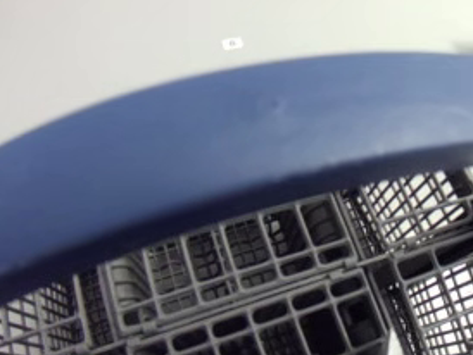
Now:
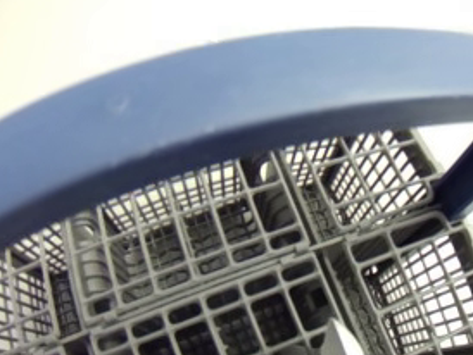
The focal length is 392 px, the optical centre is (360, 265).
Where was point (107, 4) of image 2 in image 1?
[129, 0]
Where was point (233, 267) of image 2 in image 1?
[281, 281]
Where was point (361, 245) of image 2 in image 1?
[404, 262]
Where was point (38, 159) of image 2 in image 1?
[170, 161]
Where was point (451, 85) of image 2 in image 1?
out of view
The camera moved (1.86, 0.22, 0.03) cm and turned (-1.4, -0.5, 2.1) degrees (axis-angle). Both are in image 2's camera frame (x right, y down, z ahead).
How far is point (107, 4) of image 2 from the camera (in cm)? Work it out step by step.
Match in image 1: (129, 0)
Lens distortion: too large to triangulate
Estimated depth ≈ 27.4 cm
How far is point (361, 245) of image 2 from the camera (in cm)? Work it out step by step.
Match in image 1: (404, 262)
Lens distortion: small
With the camera's turn undone = (404, 262) rotated by (1.4, 0.5, -2.1) degrees = (407, 251)
Disparity in x = 407 − 361 = 46 px
Pixels from centre = 407 − 360 = 47 px
Depth = (focal length × move right − pixels from centre × move ahead) / disparity = (392 × 1.86 − 47 × 0.03) / 46 = (729.12 − 1.41) / 46 = 727.71 / 46 = 15.8 cm
